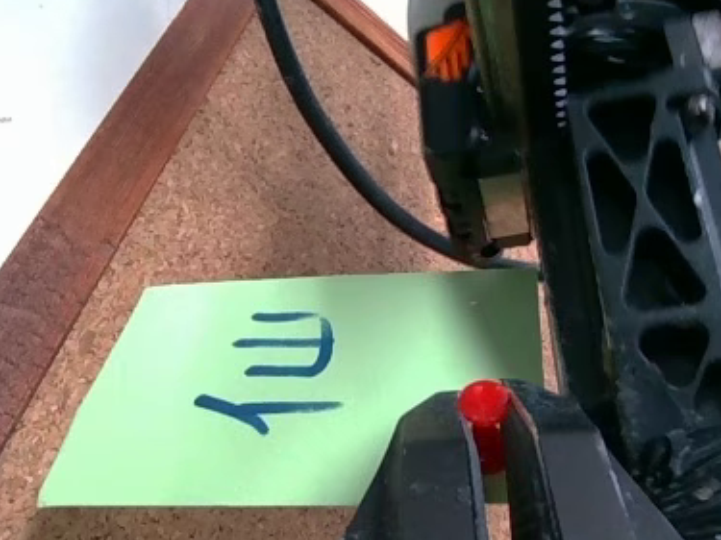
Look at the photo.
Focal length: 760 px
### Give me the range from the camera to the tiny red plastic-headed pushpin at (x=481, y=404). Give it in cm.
~9.0 centimeters

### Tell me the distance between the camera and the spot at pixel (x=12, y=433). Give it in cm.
~14.2 centimeters

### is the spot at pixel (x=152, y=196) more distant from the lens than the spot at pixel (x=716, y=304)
yes

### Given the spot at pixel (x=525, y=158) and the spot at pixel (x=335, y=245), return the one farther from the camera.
the spot at pixel (x=335, y=245)

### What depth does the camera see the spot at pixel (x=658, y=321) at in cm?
~9.3 centimeters

